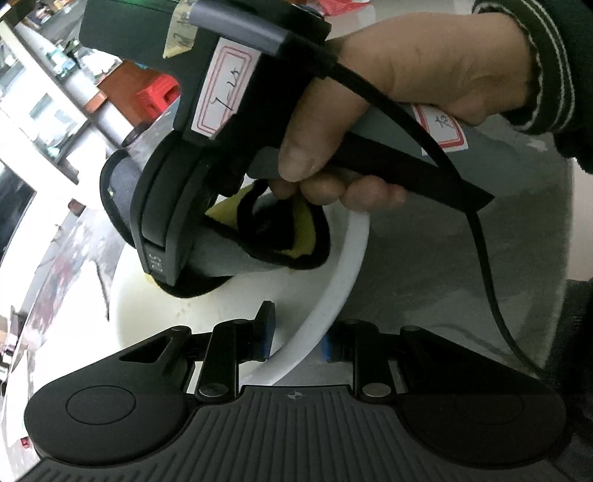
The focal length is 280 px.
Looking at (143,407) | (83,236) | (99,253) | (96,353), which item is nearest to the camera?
(143,407)

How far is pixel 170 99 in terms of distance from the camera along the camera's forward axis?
173.1 cm

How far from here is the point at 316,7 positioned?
2430 millimetres

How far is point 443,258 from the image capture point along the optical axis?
14.5 cm

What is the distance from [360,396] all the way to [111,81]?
235.8cm

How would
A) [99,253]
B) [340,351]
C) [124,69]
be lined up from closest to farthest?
[340,351]
[99,253]
[124,69]

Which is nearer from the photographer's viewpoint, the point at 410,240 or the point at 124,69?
the point at 410,240

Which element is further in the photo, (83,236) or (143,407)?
(83,236)

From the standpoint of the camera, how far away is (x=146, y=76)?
167.0 centimetres

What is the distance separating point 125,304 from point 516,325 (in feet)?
0.889

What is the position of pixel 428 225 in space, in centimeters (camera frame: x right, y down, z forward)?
(8.4, -1.0, 15.9)

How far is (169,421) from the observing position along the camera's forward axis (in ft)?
0.153

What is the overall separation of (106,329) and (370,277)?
0.268 meters

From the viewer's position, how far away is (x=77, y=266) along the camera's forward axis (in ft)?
1.101

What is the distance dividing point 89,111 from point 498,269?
2176mm

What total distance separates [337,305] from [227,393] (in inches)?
2.36

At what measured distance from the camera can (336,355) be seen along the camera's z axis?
0.105 meters

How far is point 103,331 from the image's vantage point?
0.778 feet

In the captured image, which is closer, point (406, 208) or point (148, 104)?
point (406, 208)

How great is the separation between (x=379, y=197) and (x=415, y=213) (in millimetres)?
79

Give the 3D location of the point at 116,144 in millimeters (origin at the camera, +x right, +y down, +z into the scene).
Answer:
(-1265, -697, 1581)

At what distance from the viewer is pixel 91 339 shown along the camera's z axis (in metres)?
0.241

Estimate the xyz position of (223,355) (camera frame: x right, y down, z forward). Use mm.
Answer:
(-22, 34, 78)
